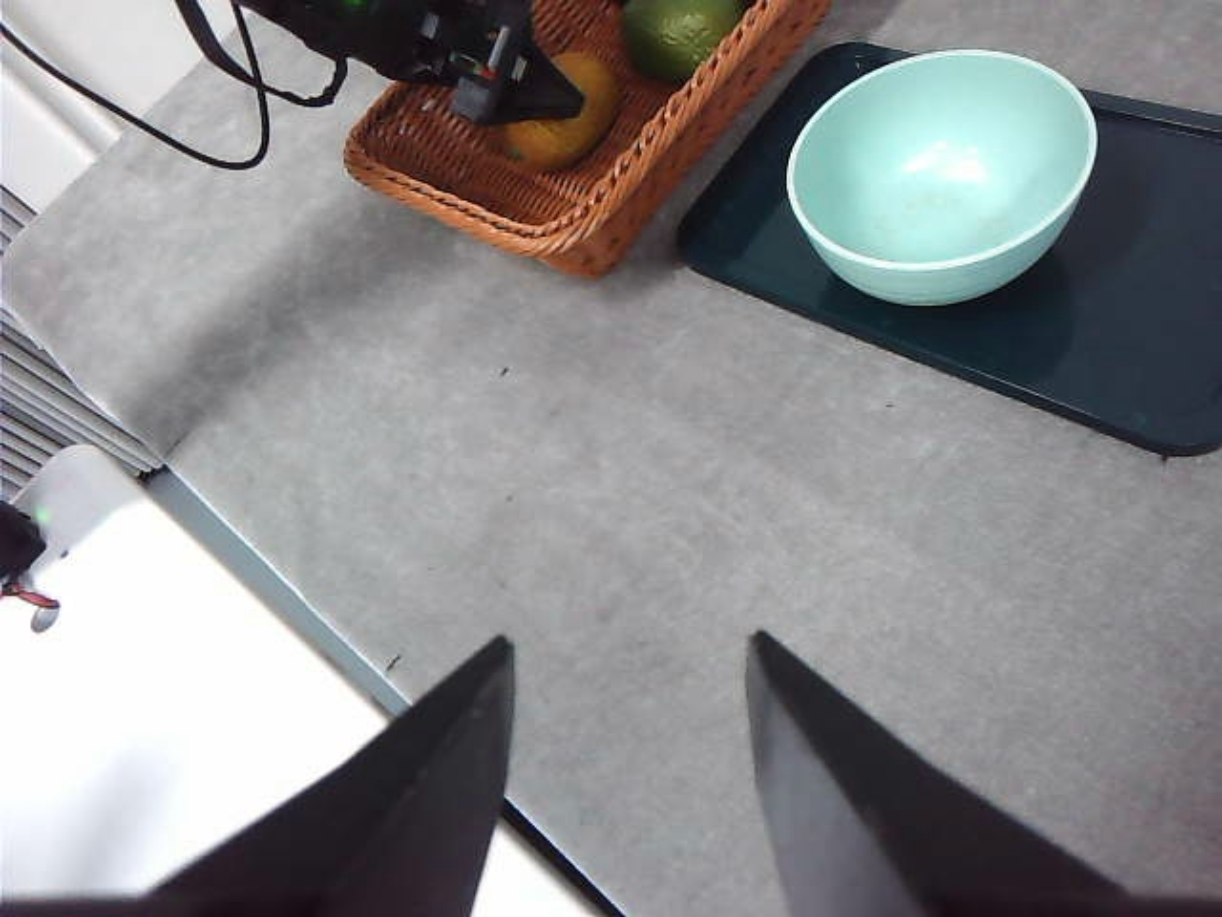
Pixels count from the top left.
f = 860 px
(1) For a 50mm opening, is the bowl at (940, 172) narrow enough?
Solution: No.
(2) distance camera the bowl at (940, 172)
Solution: 408mm.
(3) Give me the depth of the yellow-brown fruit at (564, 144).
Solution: 467mm.
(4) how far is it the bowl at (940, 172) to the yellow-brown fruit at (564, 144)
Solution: 194mm.
